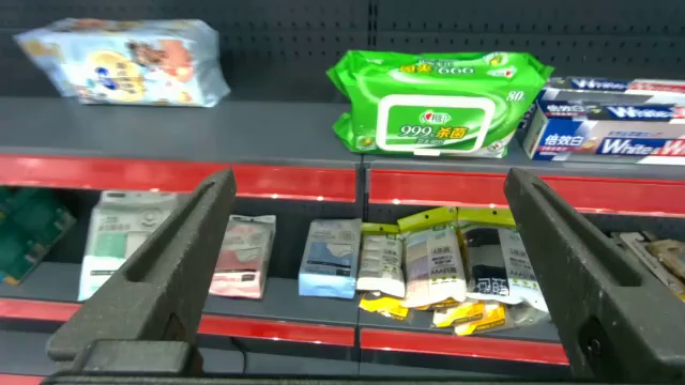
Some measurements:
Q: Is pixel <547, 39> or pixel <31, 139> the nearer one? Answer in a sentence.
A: Depth-wise, of pixel <547, 39> and pixel <31, 139>, the nearer is pixel <31, 139>.
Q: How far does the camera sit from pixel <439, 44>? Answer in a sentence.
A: Judging by eye, pixel <439, 44> is 61.1 centimetres from the camera.
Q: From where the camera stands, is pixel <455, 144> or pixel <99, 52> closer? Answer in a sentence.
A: In the comparison between pixel <455, 144> and pixel <99, 52>, the closer to the camera is pixel <455, 144>.
